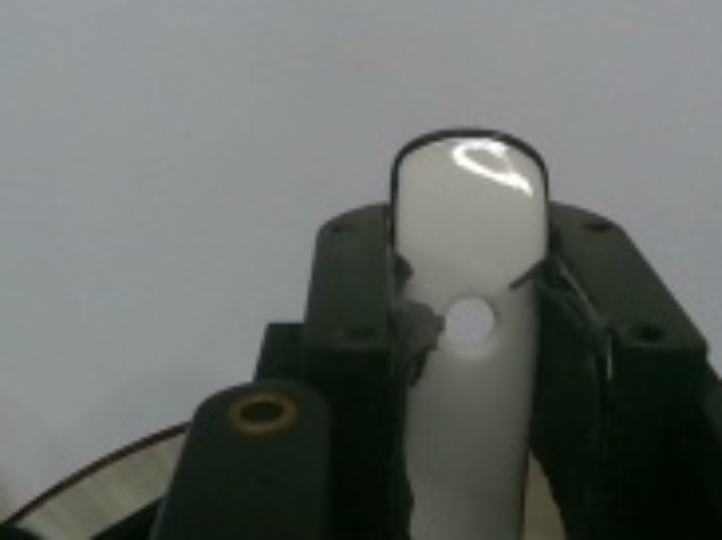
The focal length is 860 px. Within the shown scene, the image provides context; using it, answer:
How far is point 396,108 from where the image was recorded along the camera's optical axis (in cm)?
21.0

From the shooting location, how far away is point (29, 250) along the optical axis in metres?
0.203

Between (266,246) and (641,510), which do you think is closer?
(641,510)

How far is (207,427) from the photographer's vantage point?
0.071 m

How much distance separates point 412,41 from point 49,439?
12.7cm

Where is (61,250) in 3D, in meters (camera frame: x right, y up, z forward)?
(-0.070, 0.005, 0.202)

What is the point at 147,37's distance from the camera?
0.222 metres

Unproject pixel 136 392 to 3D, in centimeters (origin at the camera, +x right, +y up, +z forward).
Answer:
(-4.9, -2.6, 18.9)

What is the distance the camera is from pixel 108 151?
0.211m

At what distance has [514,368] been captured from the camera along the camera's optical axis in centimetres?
10.2

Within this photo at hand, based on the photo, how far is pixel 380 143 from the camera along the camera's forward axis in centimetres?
20.7

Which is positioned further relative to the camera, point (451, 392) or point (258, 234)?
point (258, 234)

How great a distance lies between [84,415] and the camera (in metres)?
0.188

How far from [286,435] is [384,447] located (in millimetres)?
12

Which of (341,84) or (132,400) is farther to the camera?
(341,84)

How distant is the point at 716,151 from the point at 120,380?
0.147 m

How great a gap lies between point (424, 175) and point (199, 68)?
121 millimetres

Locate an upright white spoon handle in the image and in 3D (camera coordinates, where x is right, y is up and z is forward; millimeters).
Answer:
(463, 191), at (13, 10, 112)
